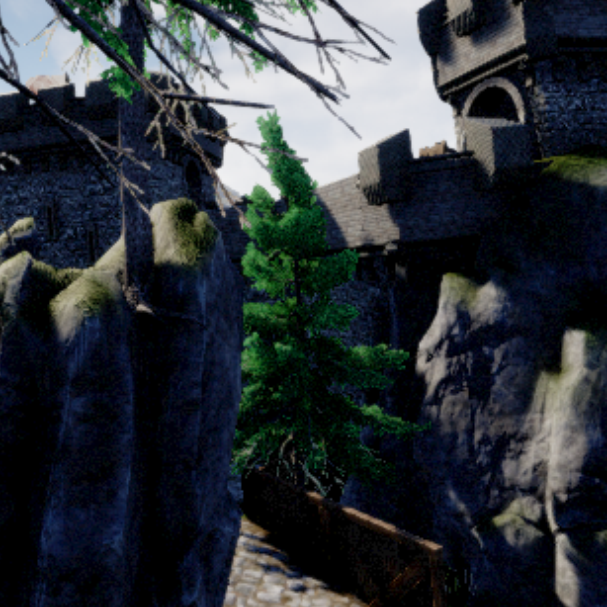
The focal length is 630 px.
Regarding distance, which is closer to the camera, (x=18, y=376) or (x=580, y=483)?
(x=18, y=376)

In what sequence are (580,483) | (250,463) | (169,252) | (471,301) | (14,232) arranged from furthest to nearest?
(471,301), (250,463), (580,483), (14,232), (169,252)

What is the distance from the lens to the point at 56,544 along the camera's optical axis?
14.9 feet

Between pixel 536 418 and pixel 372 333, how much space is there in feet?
23.8

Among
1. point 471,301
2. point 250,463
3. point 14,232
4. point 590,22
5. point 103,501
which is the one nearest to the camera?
point 103,501

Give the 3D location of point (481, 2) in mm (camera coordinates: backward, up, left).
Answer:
(-20918, 10368, -6052)

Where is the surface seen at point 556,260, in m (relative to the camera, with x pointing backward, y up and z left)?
(-17.55, 1.30, -6.76)

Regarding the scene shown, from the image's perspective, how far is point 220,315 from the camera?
19.6ft

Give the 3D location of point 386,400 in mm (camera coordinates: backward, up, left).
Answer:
(-20097, -2796, -2450)

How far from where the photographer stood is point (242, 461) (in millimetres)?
15126

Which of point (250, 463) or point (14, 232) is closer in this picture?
point (14, 232)

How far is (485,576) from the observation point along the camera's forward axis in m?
15.6

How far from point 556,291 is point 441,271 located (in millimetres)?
3876

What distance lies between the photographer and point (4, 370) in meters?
4.98

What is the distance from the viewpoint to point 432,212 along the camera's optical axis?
19731 mm

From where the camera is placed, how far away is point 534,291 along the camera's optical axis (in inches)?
677

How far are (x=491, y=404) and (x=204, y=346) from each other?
12641mm

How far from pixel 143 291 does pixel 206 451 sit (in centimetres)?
156

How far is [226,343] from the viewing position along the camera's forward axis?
609 cm

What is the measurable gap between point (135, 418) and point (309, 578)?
31.9 feet

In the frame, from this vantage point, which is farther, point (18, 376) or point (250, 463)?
point (250, 463)

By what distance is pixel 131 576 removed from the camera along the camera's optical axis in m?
5.26

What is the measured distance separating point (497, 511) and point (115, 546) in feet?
42.7
